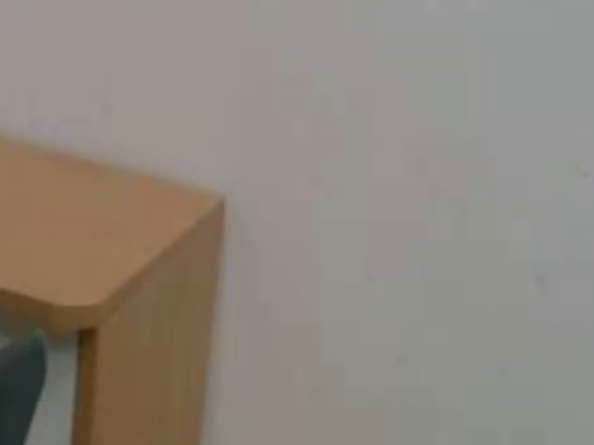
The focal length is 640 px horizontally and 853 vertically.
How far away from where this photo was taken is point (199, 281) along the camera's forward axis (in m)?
0.648

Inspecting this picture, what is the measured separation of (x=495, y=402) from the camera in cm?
69.9

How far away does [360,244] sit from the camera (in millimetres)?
698

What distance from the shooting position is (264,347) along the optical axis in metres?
0.735

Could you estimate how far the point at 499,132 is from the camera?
65.8 centimetres

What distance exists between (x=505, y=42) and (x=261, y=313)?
0.339 meters

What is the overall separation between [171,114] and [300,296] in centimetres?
21.1

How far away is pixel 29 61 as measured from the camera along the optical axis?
728mm

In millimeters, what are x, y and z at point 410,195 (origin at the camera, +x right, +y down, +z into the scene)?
(121, -22, 682)

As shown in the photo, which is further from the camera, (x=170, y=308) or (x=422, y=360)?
(x=422, y=360)

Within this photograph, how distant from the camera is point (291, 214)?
2.315 feet

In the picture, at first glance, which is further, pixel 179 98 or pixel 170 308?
pixel 179 98

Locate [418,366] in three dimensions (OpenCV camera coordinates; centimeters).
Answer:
(13.5, 12.0, 70.8)

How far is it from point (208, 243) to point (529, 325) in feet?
1.140

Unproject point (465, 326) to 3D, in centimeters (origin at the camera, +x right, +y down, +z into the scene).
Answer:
(18.3, 8.5, 69.3)

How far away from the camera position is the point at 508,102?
65.2cm

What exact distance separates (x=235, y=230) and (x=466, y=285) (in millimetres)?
257

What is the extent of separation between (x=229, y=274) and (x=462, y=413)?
0.287 meters

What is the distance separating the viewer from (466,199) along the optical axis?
67.3cm

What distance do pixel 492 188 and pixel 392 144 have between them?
0.109m

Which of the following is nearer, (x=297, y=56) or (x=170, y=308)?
(x=170, y=308)
